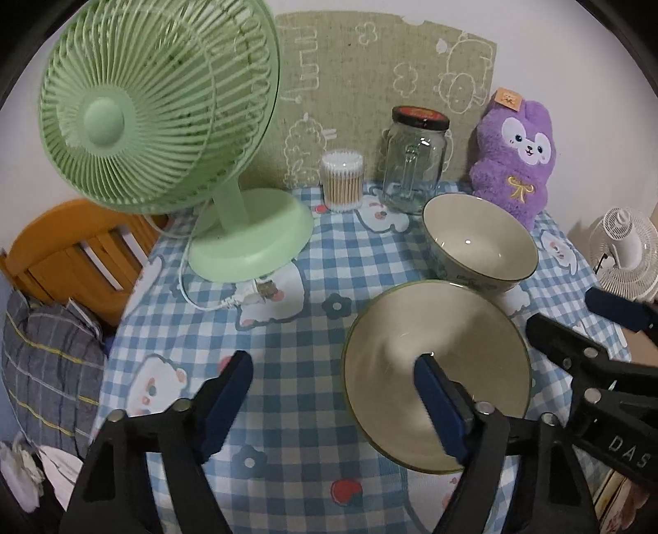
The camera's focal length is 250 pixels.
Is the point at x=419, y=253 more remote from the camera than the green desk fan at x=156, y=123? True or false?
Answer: True
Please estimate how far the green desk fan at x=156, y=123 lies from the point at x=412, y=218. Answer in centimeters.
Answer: My estimate is 30.7 cm.
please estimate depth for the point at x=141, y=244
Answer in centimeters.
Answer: 37.1 cm from the camera.
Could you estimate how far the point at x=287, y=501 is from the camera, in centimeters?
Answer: 13.4 cm, roughly.
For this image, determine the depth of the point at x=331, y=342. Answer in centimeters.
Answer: I'd estimate 21.8 cm.
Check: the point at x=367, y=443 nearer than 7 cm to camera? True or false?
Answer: False
